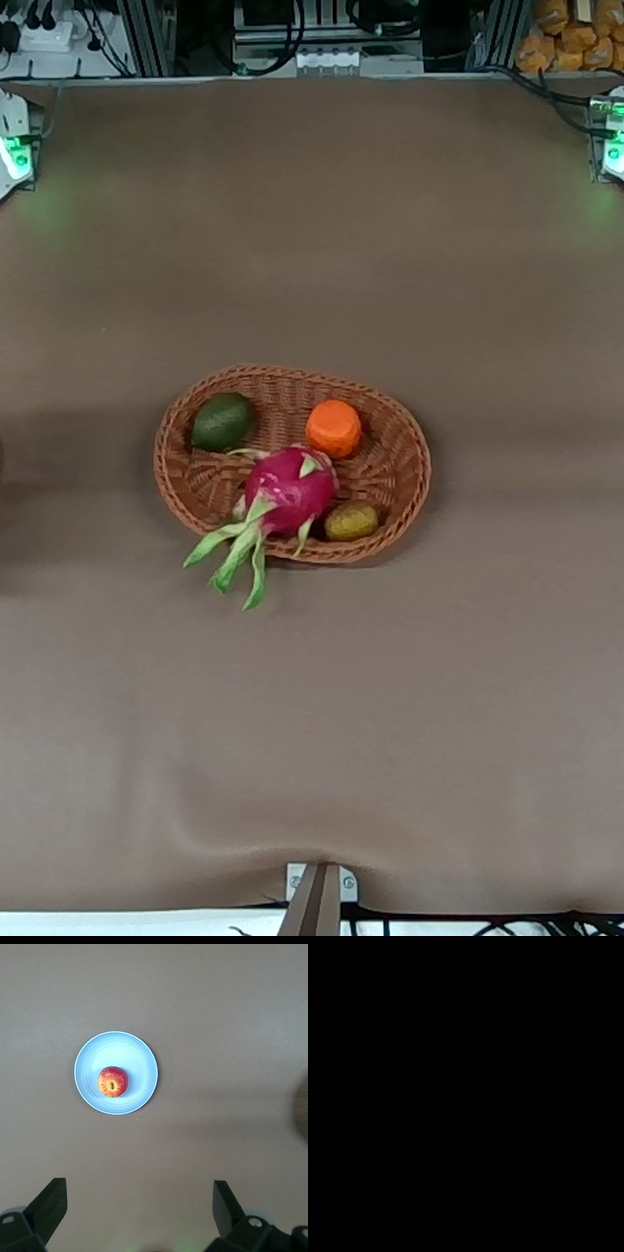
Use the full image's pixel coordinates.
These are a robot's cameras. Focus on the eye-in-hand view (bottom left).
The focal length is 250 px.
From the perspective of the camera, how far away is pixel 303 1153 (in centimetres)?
65.2

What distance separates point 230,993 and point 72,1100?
0.465 metres

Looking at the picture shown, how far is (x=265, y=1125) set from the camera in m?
0.640

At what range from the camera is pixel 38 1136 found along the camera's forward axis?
642 mm

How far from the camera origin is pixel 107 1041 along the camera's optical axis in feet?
1.954

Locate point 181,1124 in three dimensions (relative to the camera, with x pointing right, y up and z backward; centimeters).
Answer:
(7.0, -6.8, -63.9)

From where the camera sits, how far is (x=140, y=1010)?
1.956 feet

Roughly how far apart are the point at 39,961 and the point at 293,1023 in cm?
62.1

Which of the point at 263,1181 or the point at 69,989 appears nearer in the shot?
the point at 69,989

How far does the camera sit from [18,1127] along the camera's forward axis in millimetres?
639

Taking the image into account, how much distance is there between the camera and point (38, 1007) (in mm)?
594

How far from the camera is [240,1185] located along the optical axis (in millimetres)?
665

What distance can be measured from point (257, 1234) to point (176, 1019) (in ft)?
1.835

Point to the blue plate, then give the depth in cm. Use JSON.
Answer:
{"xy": [138, 1052], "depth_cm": 60.1}

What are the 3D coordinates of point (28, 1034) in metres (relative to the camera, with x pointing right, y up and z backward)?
(-0.304, 0.153, -0.603)

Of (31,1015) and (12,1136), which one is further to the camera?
(12,1136)

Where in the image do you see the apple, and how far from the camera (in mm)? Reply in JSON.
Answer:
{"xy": [113, 1082], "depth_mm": 559}

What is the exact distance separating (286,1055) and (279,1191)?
367 millimetres

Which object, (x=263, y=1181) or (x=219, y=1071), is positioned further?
(x=263, y=1181)
